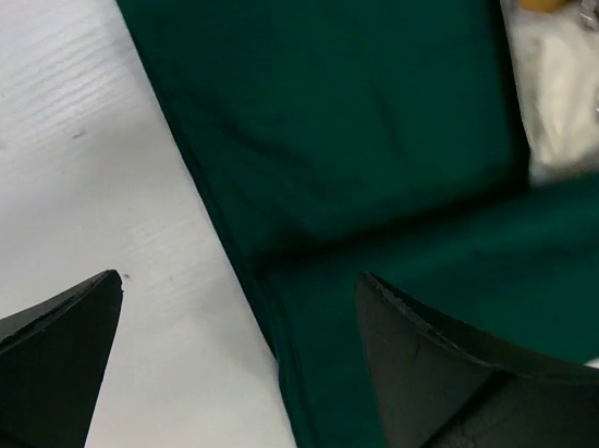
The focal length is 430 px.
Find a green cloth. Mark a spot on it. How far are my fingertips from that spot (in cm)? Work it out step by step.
Where the fingertips would meet: pixel (239, 280), depth ≈ 14.9 cm
Green cloth: pixel (337, 98), depth ≈ 25.0 cm
Forward = object depth - fingertip depth = 25.0 - 14.9 = 10.1 cm
Right of the fingertips ≈ 5.4 cm
Down from the fingertips ≈ -9.5 cm
Distance = √(forward² + right² + down²) = √(10.1² + 5.4² + (-9.5)²) = 14.9 cm
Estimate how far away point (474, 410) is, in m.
0.070
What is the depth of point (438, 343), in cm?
8.5
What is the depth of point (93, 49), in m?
0.220
